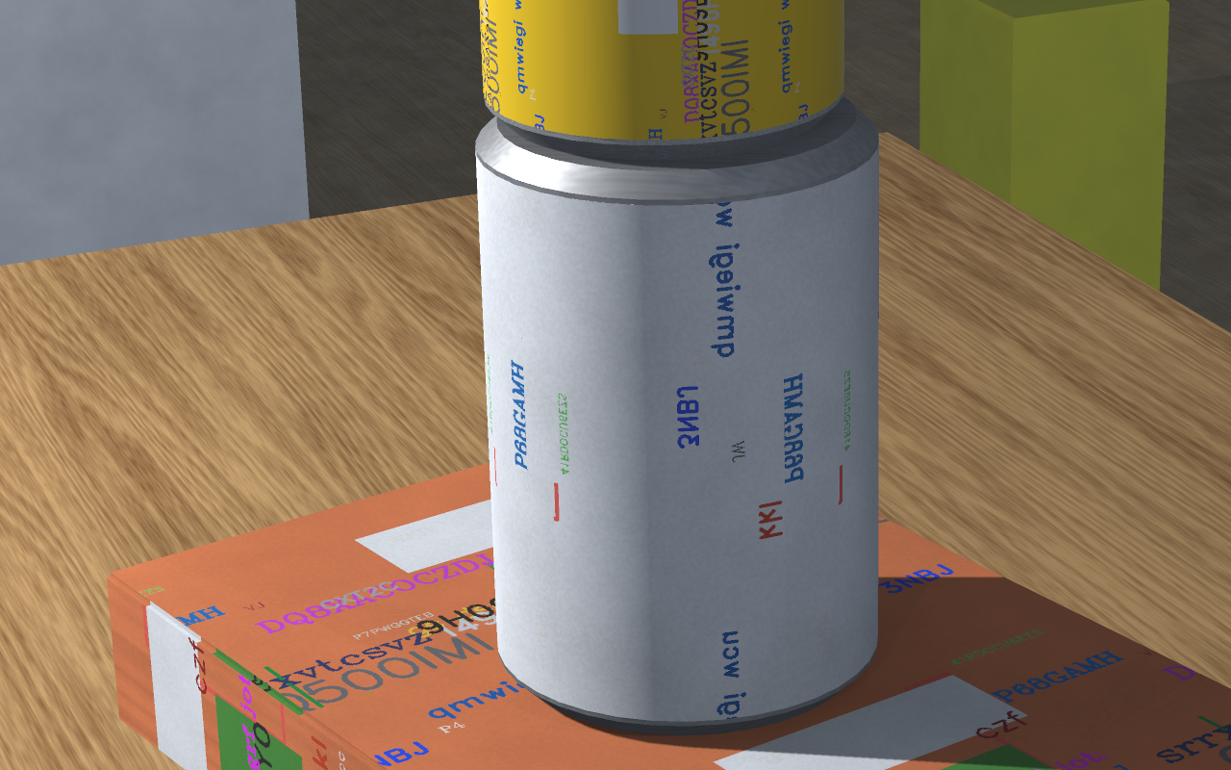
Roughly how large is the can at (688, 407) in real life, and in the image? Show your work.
True span ≈ 10.9 cm
Edges: (677, 160), (703, 734)
Apparent span = √((703 − 677)² + (734 − 160)²) = 575 px
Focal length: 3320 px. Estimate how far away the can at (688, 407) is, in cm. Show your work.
Depth = focal length × true span / apparent span = 3320 × 10.9 / 575 = 62.9 cm
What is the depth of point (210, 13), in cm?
218.5
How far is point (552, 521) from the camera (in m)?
0.607
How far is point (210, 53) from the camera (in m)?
2.194
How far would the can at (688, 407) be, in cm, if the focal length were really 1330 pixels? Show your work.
Depth = focal length × true span / apparent span = 1330 × 10.9 / 575 = 25.2 cm
